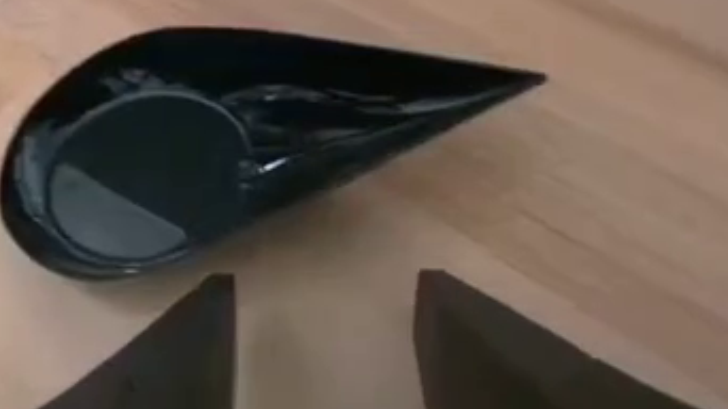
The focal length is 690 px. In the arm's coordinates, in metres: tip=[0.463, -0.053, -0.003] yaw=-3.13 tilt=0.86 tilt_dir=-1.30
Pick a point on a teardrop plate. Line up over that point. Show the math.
Teardrop plate: at (209, 152)
Going straight down, the gripper lands at: (346, 318)
Gap right in the picture ~ -0.017 m
Gap up in the picture ~ 0.023 m
Picture right, in the arm's axes = (cos(yaw), sin(yaw)) = (cos(-3.13), sin(-3.13)) = (-1.000, -0.012)
Picture up, in the arm's axes = (-sin(yaw), cos(yaw)) = (0.012, -1.000)
Move = gap right * picture right + gap up * picture up = -0.017 * (-1.000, -0.012) + 0.023 * (0.012, -1.000) = (0.017, -0.023) m
Target = tip + move = (0.463, -0.053) + (0.017, -0.023) = (0.480, -0.076) m
Length of the move = sqrt(0.017**2 + (-0.023)**2) = 0.029 m
Lined up before moving (within 0.02 m)? 0.029 >= 0.02, so no
